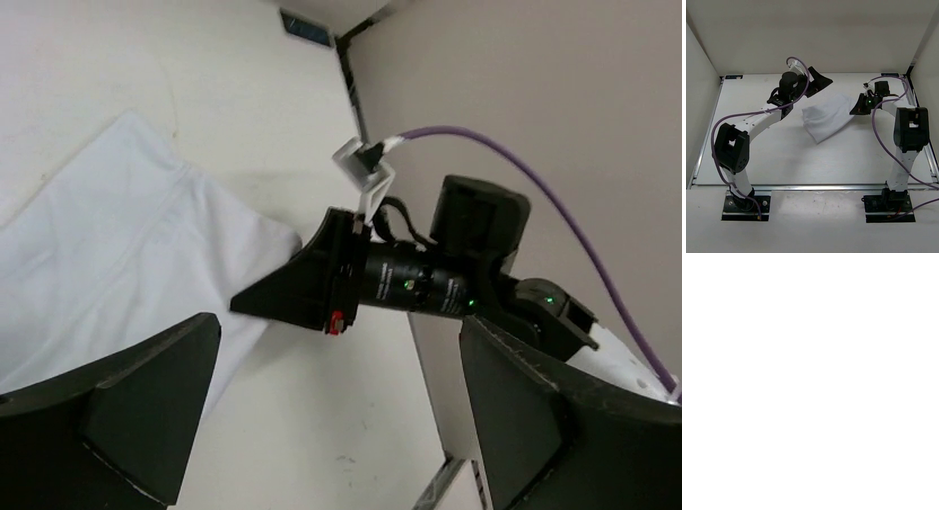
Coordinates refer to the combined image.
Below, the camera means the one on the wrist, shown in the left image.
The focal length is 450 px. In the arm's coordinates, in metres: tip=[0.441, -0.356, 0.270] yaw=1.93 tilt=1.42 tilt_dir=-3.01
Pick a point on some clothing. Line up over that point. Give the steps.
Clothing: at (114, 259)
Spot straight below the gripper: (28, 389)
Gap right in the image: about 0.030 m
Gap up in the image: about 0.103 m
Image right, in the arm's axes = (cos(yaw), sin(yaw)) = (cos(1.93), sin(1.93)) = (-0.352, 0.936)
Image up, in the arm's axes = (-sin(yaw), cos(yaw)) = (-0.936, -0.352)
Move = gap right * image right + gap up * image up = 0.030 * (-0.352, 0.936) + 0.103 * (-0.936, -0.352) = (-0.107, -0.008) m
Target = tip + move = (0.441, -0.356) + (-0.107, -0.008) = (0.334, -0.364) m
Length of the move = sqrt((-0.107)^2 + (-0.008)^2) = 0.107 m
Lined up before moving (within 0.02 m)? 0.107 >= 0.02, so no
